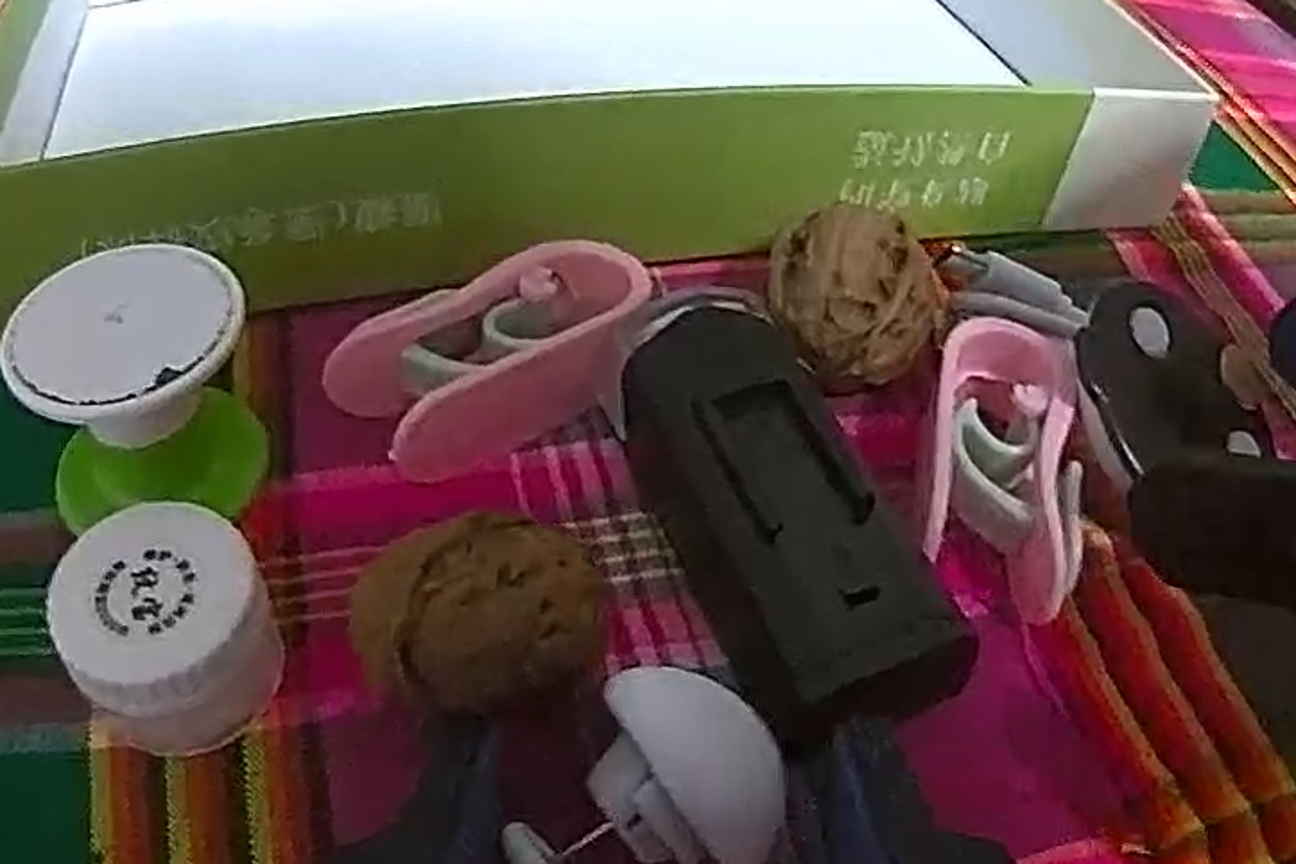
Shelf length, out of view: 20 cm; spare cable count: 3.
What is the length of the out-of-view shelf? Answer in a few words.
20 cm
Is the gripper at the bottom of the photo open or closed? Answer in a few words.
It looks open.
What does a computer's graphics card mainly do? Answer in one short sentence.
It produces the images that are shown on the screen.
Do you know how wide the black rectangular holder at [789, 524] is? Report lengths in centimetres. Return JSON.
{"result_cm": 2.8}
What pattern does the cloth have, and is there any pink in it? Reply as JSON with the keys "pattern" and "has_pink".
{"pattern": "plaid", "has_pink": true}
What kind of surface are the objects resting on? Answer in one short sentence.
They are resting on a brightly coloured cloth.
